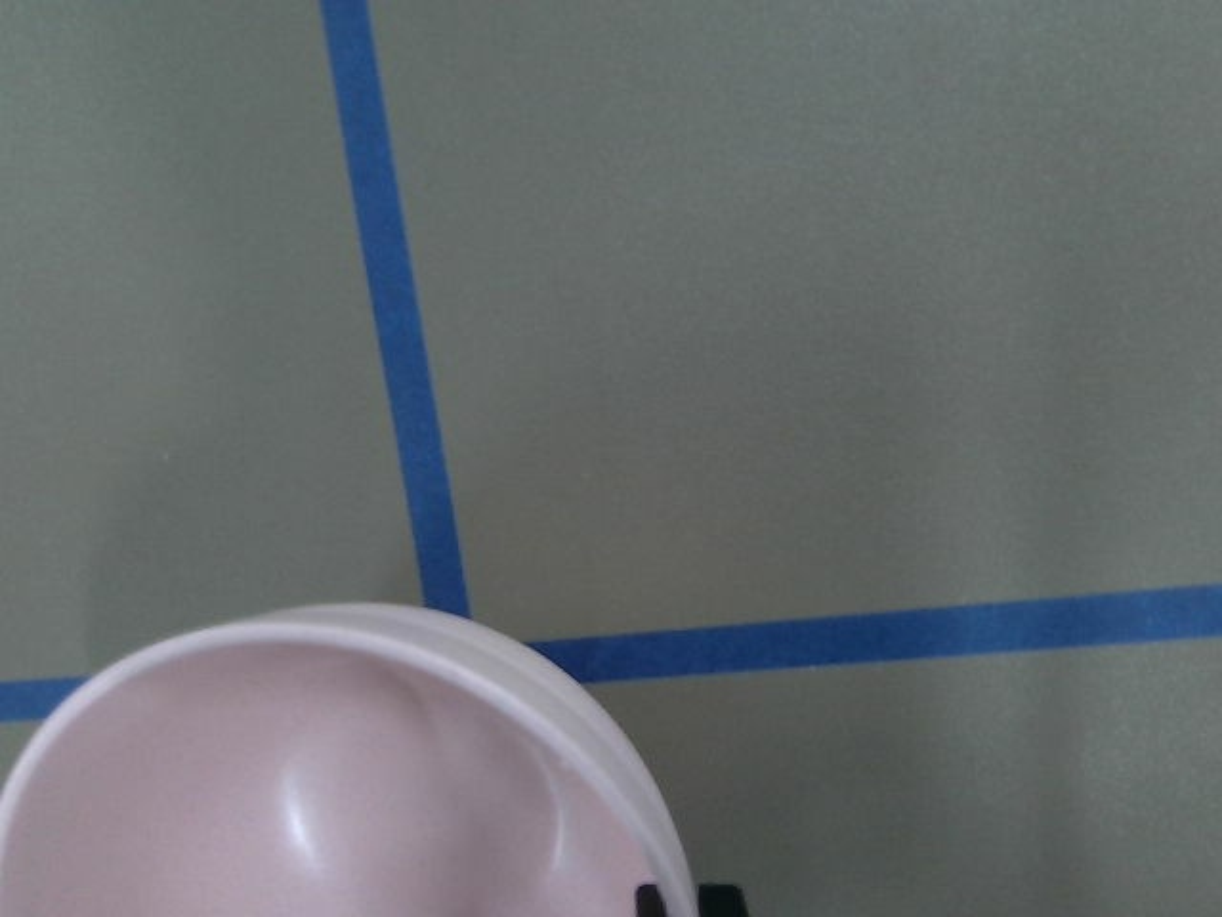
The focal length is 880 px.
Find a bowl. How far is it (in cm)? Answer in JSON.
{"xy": [287, 784], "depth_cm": 18.8}
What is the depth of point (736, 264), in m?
0.175
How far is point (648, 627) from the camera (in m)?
0.186
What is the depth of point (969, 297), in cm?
16.9
